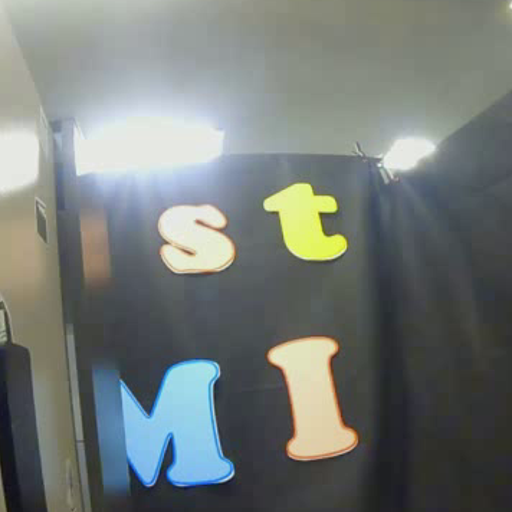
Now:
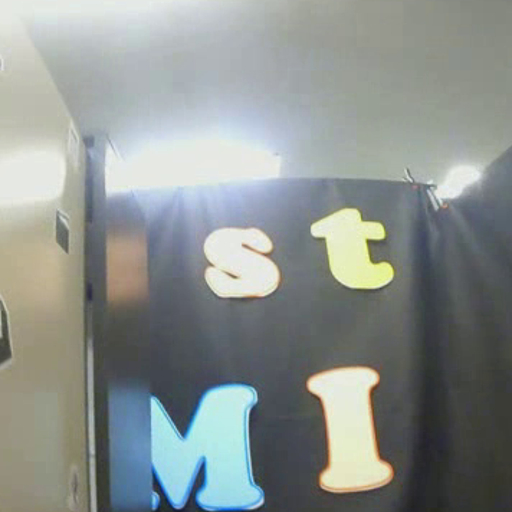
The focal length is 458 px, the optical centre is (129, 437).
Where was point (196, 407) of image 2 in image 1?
[160, 384]
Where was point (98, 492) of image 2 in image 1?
[90, 482]
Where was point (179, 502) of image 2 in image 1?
[150, 479]
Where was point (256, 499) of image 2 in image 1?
[226, 472]
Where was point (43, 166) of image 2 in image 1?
[23, 155]
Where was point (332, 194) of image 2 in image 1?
[284, 169]
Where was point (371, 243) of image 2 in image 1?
[324, 216]
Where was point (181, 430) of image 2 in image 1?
[147, 407]
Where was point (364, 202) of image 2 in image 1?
[315, 176]
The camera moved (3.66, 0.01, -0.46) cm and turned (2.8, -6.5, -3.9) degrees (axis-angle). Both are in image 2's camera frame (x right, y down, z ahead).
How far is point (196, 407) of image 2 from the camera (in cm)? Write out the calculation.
In image 1: (160, 384)
Lens distortion: too large to triangulate
Depth ≈ 92.3 cm
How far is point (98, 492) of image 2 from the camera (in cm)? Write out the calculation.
In image 1: (90, 482)
Lens distortion: too large to triangulate
Depth ≈ 44.0 cm
